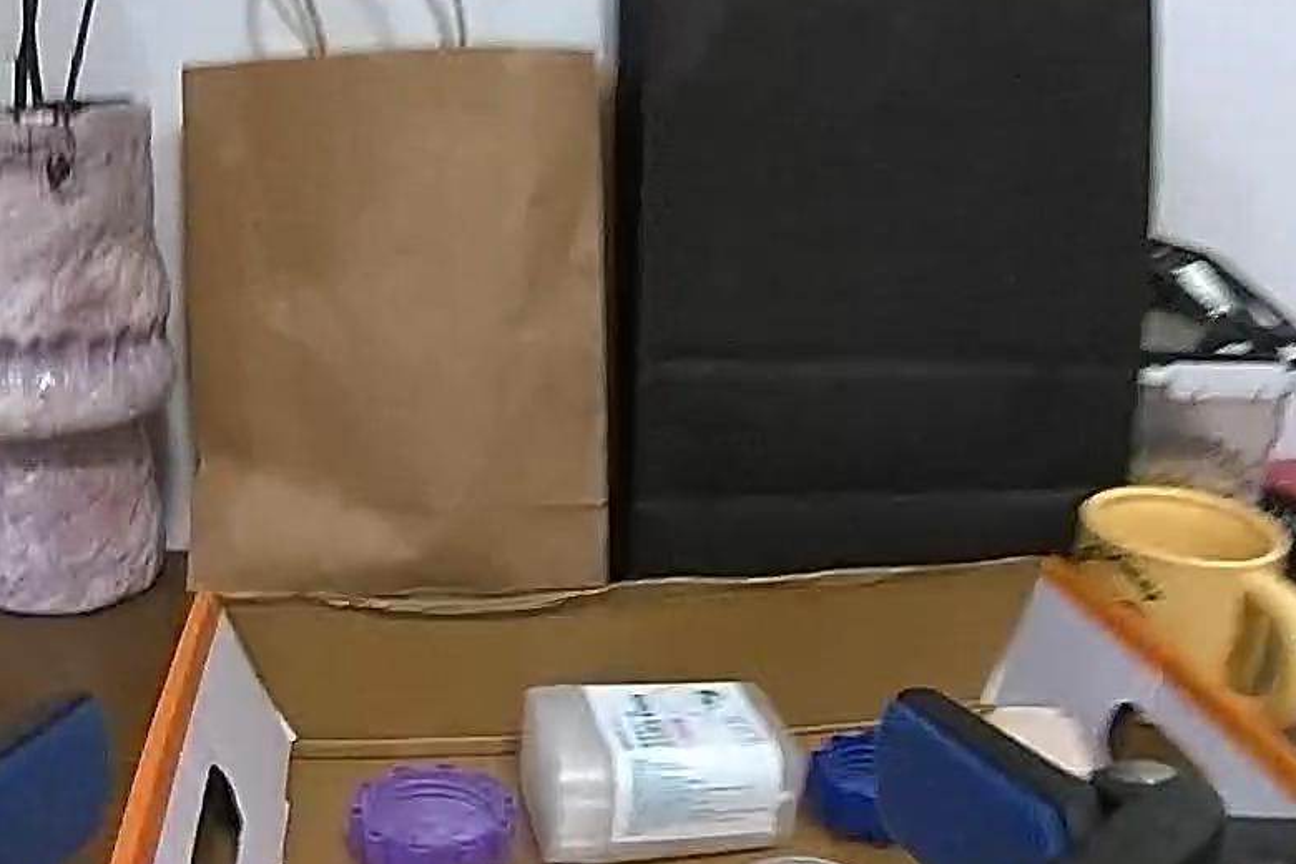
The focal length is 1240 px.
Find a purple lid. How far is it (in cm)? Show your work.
Pixel: (431, 823)
Edge pixels: (344, 827), (522, 827)
Span in pixels = 522 - 344 = 178 px
Physical span ≈ 5.7 cm
Depth = focal length × physical span / span in pixels = 1240 × 5.7 / 178 = 39.7 cm
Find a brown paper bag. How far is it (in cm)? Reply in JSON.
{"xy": [396, 319], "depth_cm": 58.3}
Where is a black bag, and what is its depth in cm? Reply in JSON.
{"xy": [886, 253], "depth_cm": 53.7}
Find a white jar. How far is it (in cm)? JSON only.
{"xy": [657, 770], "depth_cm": 37.5}
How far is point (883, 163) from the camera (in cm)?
52.8
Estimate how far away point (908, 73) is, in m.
0.520
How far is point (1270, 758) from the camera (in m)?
0.310
